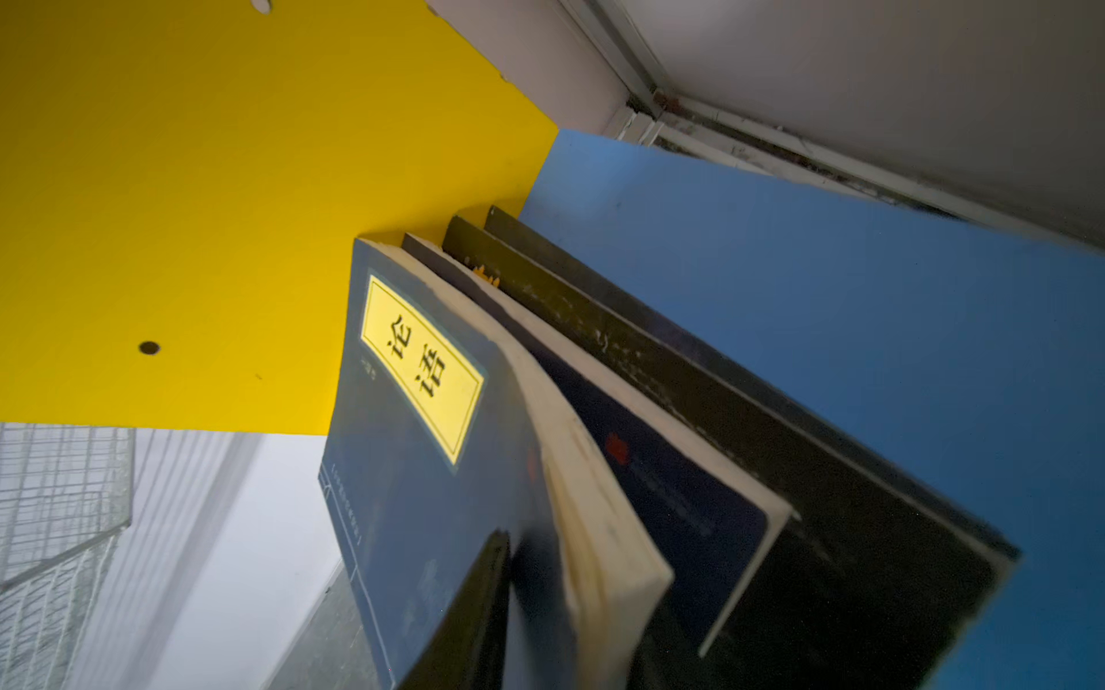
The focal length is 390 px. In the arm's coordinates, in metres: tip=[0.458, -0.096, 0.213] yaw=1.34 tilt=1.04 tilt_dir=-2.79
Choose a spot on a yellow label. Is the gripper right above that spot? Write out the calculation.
Yellow label: at (445, 405)
Spot straight below the gripper: (554, 553)
Gap right in the picture ≈ -0.036 m
Gap up in the picture ≈ 0.037 m
Picture right, in the arm's axes = (cos(yaw), sin(yaw)) = (cos(1.34), sin(1.34)) = (0.229, 0.973)
Picture up, in the arm's axes = (-sin(yaw), cos(yaw)) = (-0.973, 0.229)
Move = gap right × picture right + gap up × picture up = -0.036 × (0.229, 0.973) + 0.037 × (-0.973, 0.229) = (-0.044, -0.027) m
Target = tip + move = (0.458, -0.096) + (-0.044, -0.027) = (0.414, -0.123) m
Length of the move = √((-0.044)² + (-0.027)²) = 0.052 m
Lined up (within 0.02 m)? 0.052 ≥ 0.02, so no
